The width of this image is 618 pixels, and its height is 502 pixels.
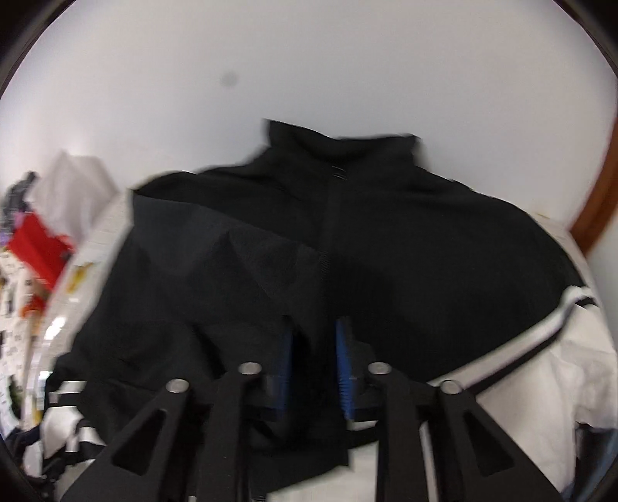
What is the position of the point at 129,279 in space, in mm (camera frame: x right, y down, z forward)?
(-180, 21, 187)

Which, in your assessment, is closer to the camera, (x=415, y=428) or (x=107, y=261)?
(x=415, y=428)

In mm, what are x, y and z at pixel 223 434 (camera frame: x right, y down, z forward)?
(-22, 45, 46)

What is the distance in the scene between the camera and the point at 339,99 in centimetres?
22.3

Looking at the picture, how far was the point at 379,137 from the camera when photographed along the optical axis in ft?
0.764

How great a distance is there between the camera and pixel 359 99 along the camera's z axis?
219 millimetres

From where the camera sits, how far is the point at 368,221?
206 millimetres

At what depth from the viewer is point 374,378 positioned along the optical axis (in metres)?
0.069

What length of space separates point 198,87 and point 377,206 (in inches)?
10.51

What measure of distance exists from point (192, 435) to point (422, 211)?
0.748ft

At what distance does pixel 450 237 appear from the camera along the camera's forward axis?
18.4cm

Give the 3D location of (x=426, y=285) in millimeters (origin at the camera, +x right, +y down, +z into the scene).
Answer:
(86, 20, 164)

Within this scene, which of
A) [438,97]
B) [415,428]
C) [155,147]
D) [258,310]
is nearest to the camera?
[415,428]

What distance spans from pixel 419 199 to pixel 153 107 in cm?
37.5

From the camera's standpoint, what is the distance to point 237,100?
236 mm

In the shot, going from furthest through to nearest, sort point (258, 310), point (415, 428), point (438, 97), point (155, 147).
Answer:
point (155, 147) → point (438, 97) → point (258, 310) → point (415, 428)

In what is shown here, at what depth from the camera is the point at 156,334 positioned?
0.496 ft

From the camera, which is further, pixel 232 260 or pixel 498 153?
pixel 498 153

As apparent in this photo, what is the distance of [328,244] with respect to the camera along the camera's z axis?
0.652ft

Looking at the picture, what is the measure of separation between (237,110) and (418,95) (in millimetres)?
216

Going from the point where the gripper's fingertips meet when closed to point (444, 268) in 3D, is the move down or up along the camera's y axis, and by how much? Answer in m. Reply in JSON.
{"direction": "up", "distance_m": 0.028}

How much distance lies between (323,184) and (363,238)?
0.083m

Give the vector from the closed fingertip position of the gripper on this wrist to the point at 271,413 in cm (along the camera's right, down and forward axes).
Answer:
(-1.3, 1.2, -6.6)

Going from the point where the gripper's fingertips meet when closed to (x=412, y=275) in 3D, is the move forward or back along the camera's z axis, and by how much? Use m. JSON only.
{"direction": "forward", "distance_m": 0.041}

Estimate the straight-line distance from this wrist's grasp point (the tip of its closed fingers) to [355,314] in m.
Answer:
0.040

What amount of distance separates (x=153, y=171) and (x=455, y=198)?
442 mm
